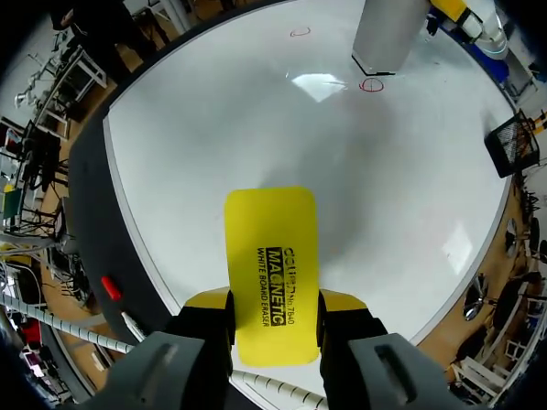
Q1. Find the distance between the spot at pixel <333, 92> and the eraser at <272, 268>.
1. 200mm
2. 526mm
3. 325mm
4. 852mm
A1. 1. 200mm

Q2. Are the camera and the eraser at <272, 268> separated by more than 45mm?
1. Yes
2. No
A2. 1. Yes

Q3. Compute the depth of the spot at pixel <202, 158> in camera coordinates.
1. 191mm
2. 128mm
A3. 1. 191mm

Q4. What's the distance from my viewpoint to the spot at pixel <403, 124>?
1. 25mm
2. 48mm
3. 173mm
4. 91mm
A4. 3. 173mm

Q5. At what distance from the camera does the spot at pixel <333, 92> appear?
1. 568mm
2. 188mm
3. 327mm
4. 988mm
A5. 2. 188mm

Q6. What's the as-the-crow-flies distance from the spot at pixel <333, 55> to the spot at pixel <356, 253>?
1. 56mm
2. 257mm
3. 119mm
A6. 2. 257mm

Q7. Checking: how far is the spot at pixel <174, 177> from my camera right now?
1. 123mm
2. 192mm
A7. 2. 192mm

Q8. Can you tell how far the spot at pixel <333, 55> is from the camera?
1. 200mm
2. 290mm
3. 95mm
4. 138mm
A8. 1. 200mm

